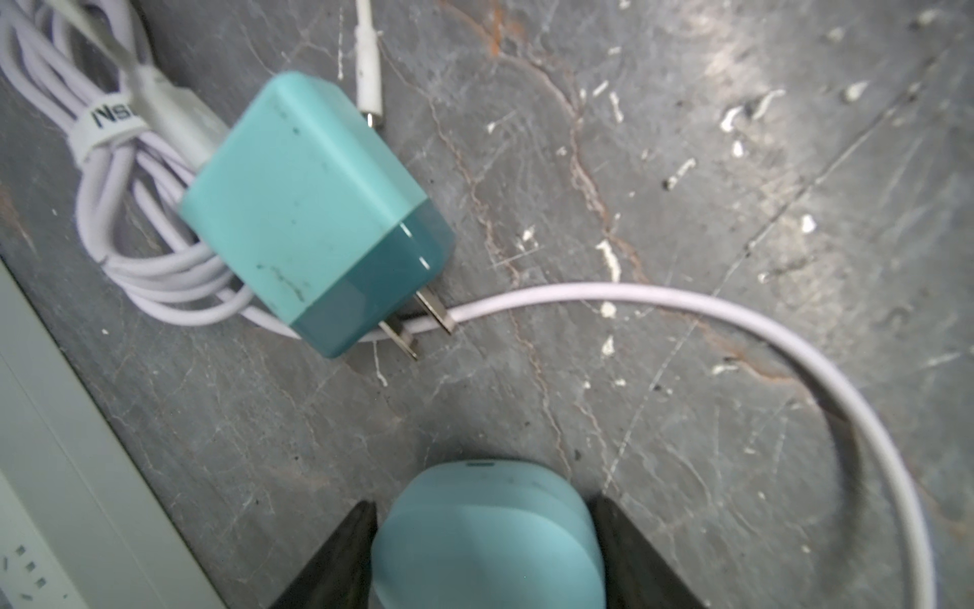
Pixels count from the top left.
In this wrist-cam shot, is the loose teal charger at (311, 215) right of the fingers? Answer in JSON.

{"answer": false}

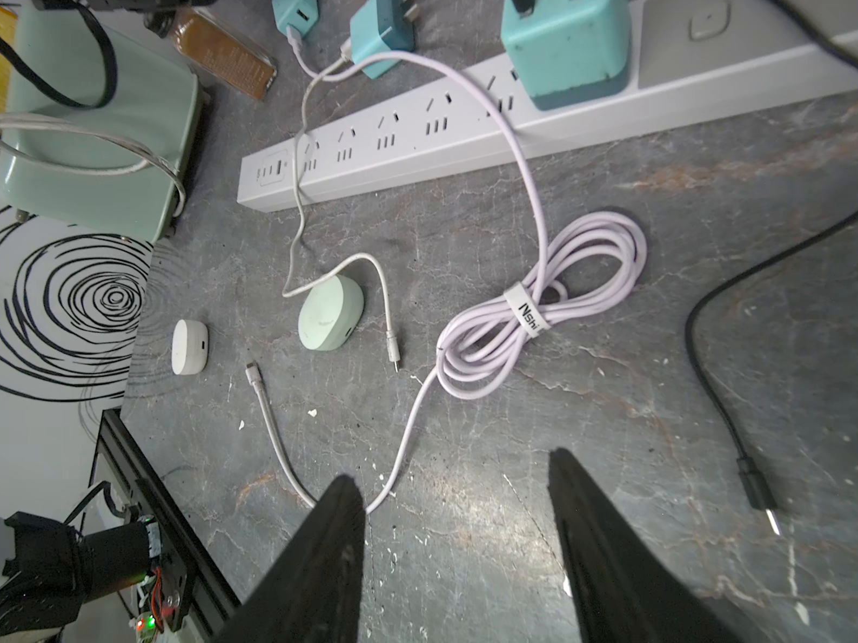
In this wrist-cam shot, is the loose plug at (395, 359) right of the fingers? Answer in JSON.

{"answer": false}

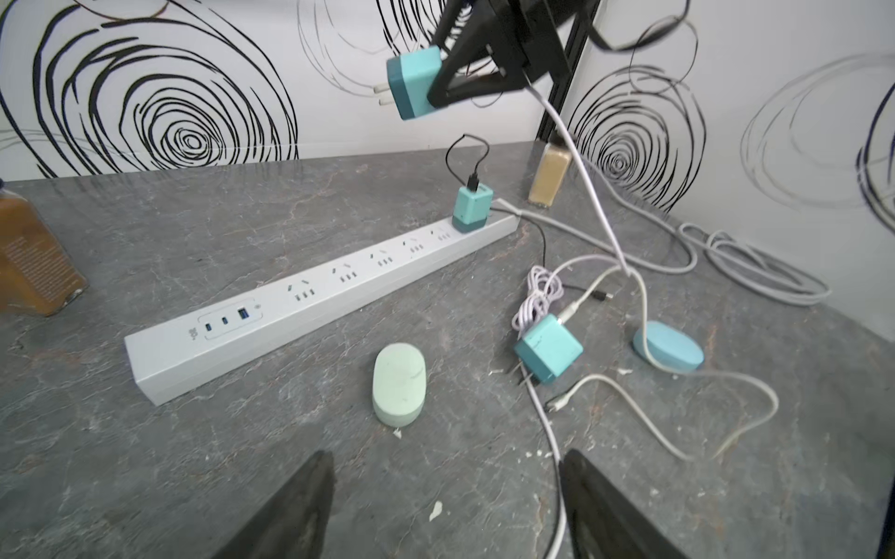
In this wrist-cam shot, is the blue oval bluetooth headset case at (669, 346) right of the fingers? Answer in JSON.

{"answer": true}

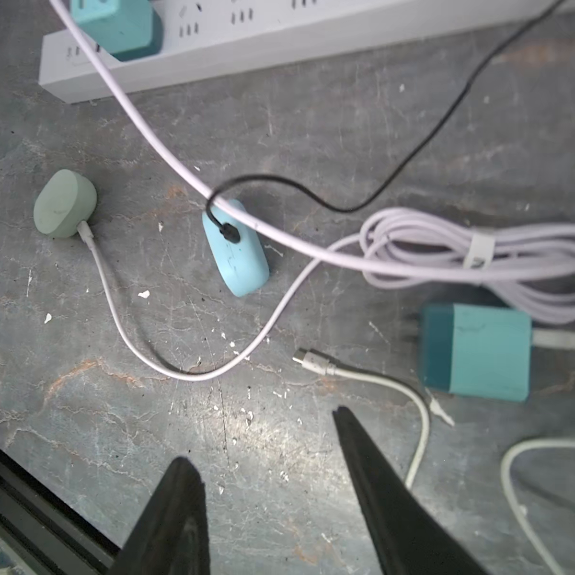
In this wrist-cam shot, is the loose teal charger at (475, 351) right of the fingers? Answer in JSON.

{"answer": true}

